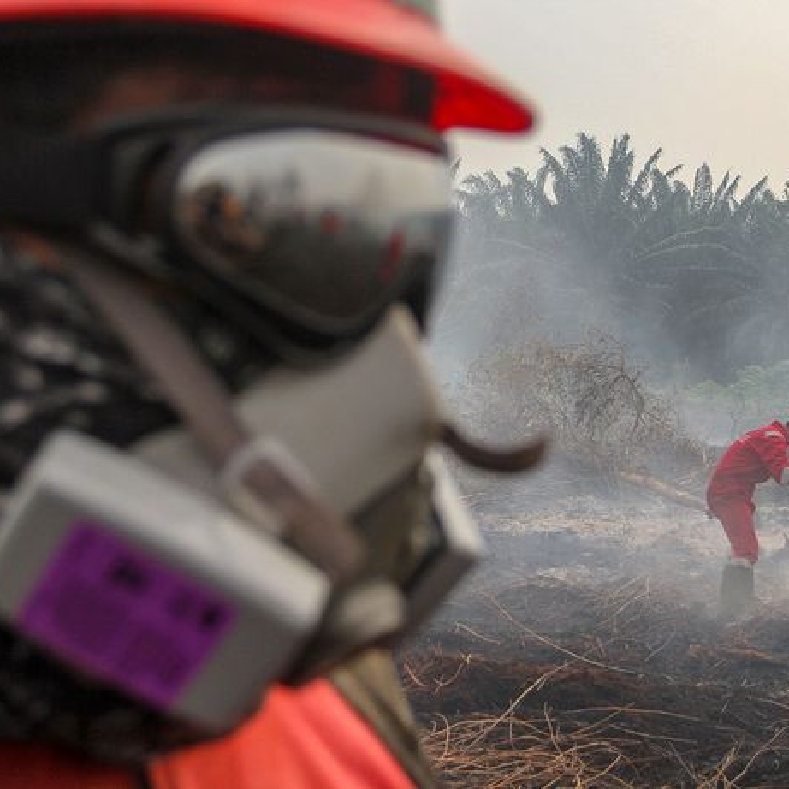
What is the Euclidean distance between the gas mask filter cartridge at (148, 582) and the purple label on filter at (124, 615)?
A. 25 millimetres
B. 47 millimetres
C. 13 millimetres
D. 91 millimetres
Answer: C. 13 millimetres
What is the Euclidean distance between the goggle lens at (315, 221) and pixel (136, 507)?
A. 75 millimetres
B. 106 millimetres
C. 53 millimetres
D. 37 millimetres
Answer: B. 106 millimetres
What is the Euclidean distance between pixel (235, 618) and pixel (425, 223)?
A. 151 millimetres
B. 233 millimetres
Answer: A. 151 millimetres
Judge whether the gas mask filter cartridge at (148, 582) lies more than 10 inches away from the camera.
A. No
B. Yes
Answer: B. Yes
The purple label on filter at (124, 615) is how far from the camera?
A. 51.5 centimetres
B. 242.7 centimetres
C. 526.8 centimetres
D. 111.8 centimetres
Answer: A. 51.5 centimetres
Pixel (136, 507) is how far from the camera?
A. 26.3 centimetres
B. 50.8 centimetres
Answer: B. 50.8 centimetres
